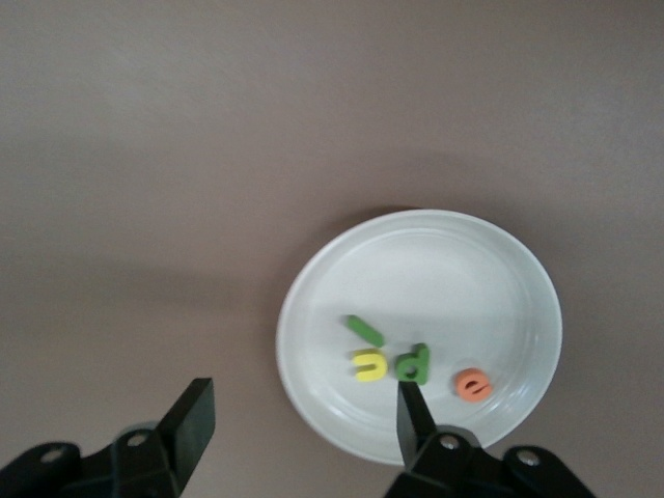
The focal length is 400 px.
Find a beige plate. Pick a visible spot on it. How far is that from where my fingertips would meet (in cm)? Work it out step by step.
Where the fingertips would meet: pixel (308, 396), depth ~ 16.4 cm
Beige plate: pixel (436, 259), depth ~ 29.5 cm
Forward = object depth - fingertip depth = 29.5 - 16.4 = 13.1 cm
Right of the fingertips ~ 8.5 cm
Down from the fingertips ~ -5.3 cm
Straight-line distance = sqrt(forward**2 + right**2 + down**2) = sqrt(13.1**2 + 8.5**2 + (-5.3)**2) = 16.5 cm
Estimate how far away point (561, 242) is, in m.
0.293
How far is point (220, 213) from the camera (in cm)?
29.2
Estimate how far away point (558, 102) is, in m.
0.266
